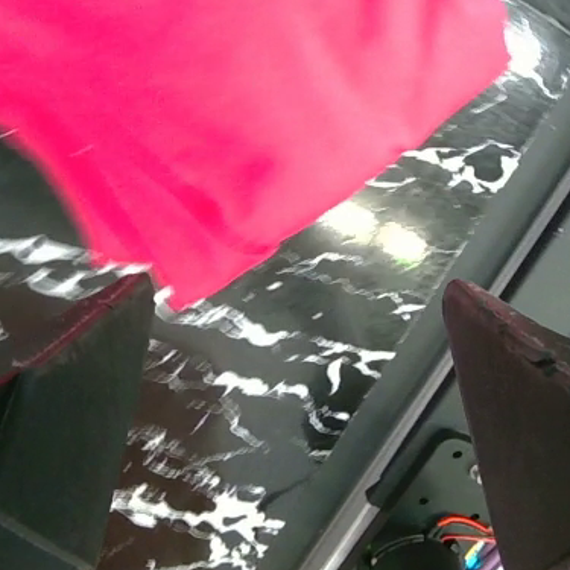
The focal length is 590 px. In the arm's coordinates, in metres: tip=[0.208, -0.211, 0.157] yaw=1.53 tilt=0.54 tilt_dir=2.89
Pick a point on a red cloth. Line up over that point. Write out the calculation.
Red cloth: pixel (215, 34)
Where the gripper would land: (271, 182)
Offset right in the picture ≈ -0.020 m
Offset up in the picture ≈ 0.058 m
Picture right, in the arm's axes = (cos(yaw), sin(yaw)) = (cos(1.53), sin(1.53)) = (0.041, 0.999)
Picture up, in the arm's axes = (-sin(yaw), cos(yaw)) = (-0.999, 0.041)
Move = offset right · picture right + offset up · picture up = -0.020 · (0.041, 0.999) + 0.058 · (-0.999, 0.041) = (-0.059, -0.018) m
New position = tip + move = (0.208, -0.211) + (-0.059, -0.018) = (0.149, -0.229) m
Distance to move = √((-0.059)² + (-0.018)²) = 0.062 m
Lined up already (within 0.02 m)? 0.062 ≥ 0.02, so no
